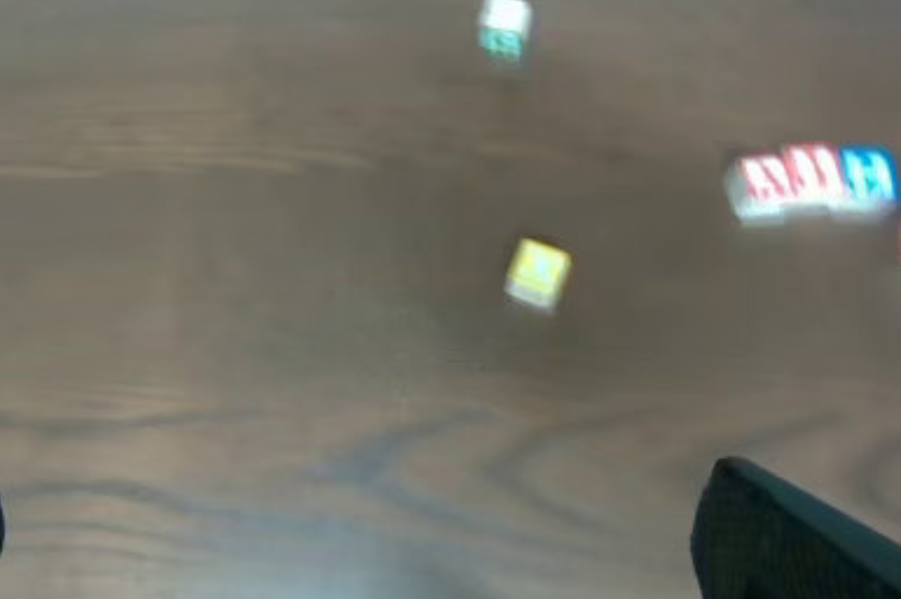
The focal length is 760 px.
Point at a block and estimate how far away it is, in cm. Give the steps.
Location: (539, 263)
Opposite edges: (526, 304), (548, 247)
Apparent span = √((548 − 526)² + (304 − 247)²) = 61 px
Actual span ≈ 4.0 cm
Distance from the camera = focal length × actual span ÷ apparent span = 760 × 4.0 ÷ 61 = 49.8 cm
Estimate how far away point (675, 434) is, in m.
0.470
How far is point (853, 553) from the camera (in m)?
0.068
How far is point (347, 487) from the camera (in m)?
0.482
